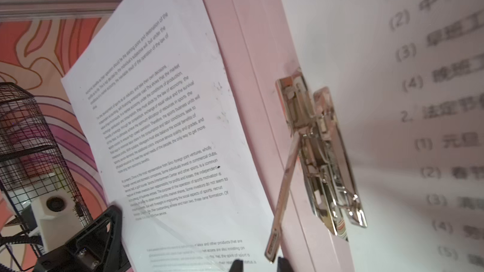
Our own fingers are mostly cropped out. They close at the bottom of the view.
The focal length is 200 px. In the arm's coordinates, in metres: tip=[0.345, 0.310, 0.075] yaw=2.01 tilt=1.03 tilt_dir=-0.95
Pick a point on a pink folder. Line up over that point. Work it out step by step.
Pink folder: at (248, 38)
Going straight down, the gripper lands at: (340, 212)
Gap right in the image ≈ -0.094 m
Gap up in the image ≈ 0.076 m
Image right, in the arm's axes = (cos(yaw), sin(yaw)) = (cos(2.01), sin(2.01)) = (-0.425, 0.905)
Image up, in the arm's axes = (-sin(yaw), cos(yaw)) = (-0.905, -0.425)
Move = gap right × image right + gap up × image up = -0.094 × (-0.425, 0.905) + 0.076 × (-0.905, -0.425) = (-0.029, -0.117) m
Target = tip + move = (0.345, 0.310) + (-0.029, -0.117) = (0.316, 0.193) m
Distance to move = √((-0.029)² + (-0.117)²) = 0.121 m
Lined up already (within 0.02 m)? 0.121 ≥ 0.02, so no
